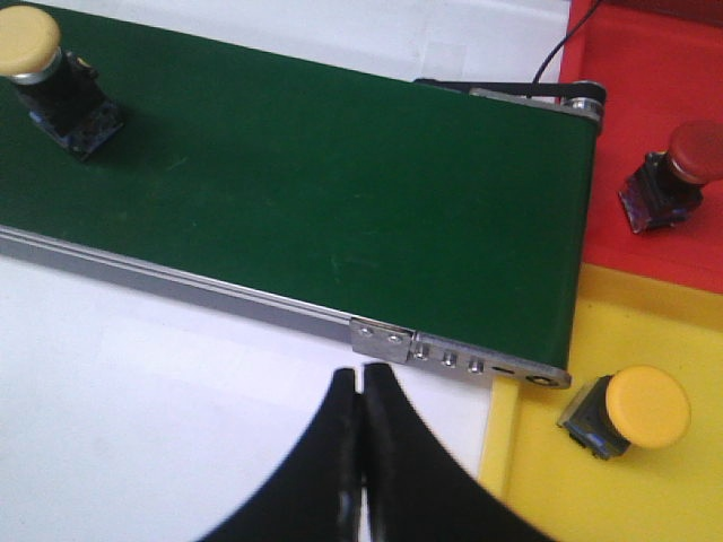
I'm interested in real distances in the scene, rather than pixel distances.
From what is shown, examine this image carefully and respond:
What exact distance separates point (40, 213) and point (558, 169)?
0.948 feet

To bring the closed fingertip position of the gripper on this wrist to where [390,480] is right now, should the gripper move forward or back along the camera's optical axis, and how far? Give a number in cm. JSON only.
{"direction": "back", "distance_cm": 4.3}

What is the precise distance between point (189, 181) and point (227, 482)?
175 millimetres

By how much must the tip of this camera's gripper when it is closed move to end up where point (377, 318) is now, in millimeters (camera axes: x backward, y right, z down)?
(-171, 7, 0)

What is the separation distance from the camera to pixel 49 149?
1.059ft

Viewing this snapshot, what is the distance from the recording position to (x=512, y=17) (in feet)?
1.46

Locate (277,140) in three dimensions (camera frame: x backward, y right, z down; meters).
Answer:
(-0.326, -0.047, -0.069)

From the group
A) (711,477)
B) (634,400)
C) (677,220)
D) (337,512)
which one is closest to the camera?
(337,512)

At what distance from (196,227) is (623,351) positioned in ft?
0.87

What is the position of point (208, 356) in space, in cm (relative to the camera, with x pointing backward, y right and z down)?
(-35.1, -9.4, 6.2)

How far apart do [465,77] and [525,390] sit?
235 mm

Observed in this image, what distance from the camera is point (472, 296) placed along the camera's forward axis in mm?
291

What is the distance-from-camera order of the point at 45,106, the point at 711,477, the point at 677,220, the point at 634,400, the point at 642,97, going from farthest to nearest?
the point at 642,97 → the point at 677,220 → the point at 711,477 → the point at 45,106 → the point at 634,400

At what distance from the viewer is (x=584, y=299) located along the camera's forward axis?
0.36 m

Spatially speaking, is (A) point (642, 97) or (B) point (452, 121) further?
(A) point (642, 97)

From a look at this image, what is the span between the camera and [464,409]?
337 mm

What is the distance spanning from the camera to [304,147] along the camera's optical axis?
325 mm

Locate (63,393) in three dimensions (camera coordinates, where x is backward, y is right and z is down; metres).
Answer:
(-0.342, -0.179, 0.082)

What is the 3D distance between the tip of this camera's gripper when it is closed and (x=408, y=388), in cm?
23.3

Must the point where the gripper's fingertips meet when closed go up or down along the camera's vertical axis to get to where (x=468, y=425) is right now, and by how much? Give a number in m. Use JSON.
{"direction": "down", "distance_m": 0.068}

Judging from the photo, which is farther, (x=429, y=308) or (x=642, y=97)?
(x=642, y=97)

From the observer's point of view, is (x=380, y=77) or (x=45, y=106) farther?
(x=380, y=77)

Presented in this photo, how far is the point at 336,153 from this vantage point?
323mm

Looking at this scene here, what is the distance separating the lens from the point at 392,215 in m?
0.31

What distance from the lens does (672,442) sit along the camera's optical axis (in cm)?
25.8

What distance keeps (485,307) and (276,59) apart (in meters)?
0.20

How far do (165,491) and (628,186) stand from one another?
1.134ft
